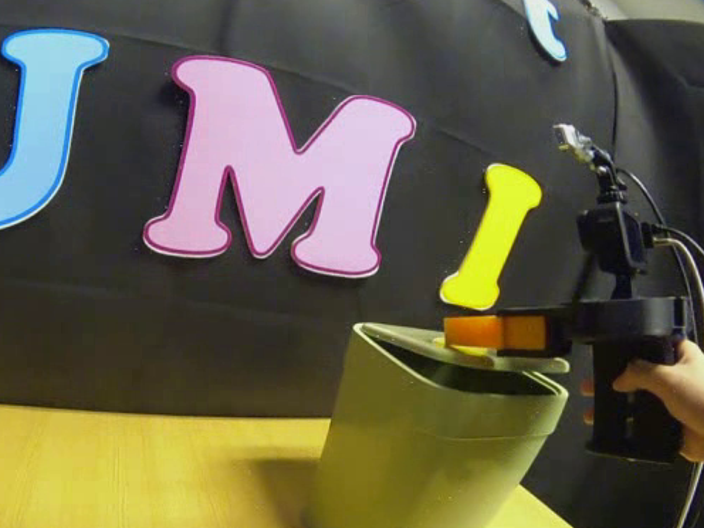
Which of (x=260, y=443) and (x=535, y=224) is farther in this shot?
(x=535, y=224)

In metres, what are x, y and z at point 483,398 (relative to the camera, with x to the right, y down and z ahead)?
(0.119, 0.118, 0.367)

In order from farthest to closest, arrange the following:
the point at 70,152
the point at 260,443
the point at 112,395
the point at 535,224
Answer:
the point at 535,224 → the point at 260,443 → the point at 112,395 → the point at 70,152

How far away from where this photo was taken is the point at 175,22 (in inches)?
18.55

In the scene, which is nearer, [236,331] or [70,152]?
[70,152]

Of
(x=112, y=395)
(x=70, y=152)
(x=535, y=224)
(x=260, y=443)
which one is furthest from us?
(x=535, y=224)

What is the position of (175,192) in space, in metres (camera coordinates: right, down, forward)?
(-0.211, -0.106, 0.531)

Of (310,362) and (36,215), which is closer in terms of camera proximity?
(36,215)

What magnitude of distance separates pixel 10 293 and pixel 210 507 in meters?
0.418

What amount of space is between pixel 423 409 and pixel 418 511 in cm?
12.5

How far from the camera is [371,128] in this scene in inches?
24.81

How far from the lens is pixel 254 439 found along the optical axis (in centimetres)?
67.1

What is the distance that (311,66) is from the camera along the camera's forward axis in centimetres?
57.2

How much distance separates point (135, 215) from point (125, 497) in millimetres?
406

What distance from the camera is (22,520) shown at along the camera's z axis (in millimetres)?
319

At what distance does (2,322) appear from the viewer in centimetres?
47.2

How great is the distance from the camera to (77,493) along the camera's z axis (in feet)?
1.321

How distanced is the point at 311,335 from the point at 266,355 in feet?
0.256

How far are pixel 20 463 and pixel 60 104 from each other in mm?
529

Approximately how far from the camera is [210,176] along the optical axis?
1.794 ft

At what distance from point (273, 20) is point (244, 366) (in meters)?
0.574

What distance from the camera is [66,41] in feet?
1.328

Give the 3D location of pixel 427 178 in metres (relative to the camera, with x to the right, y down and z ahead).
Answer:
(0.124, -0.149, 0.692)
